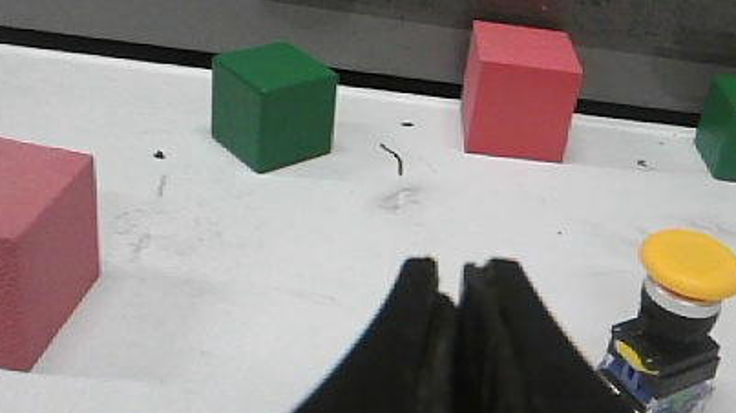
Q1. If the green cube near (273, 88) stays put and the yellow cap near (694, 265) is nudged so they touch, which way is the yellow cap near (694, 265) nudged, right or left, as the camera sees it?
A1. Left.

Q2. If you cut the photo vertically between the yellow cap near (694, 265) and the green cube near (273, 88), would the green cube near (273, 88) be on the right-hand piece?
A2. No.

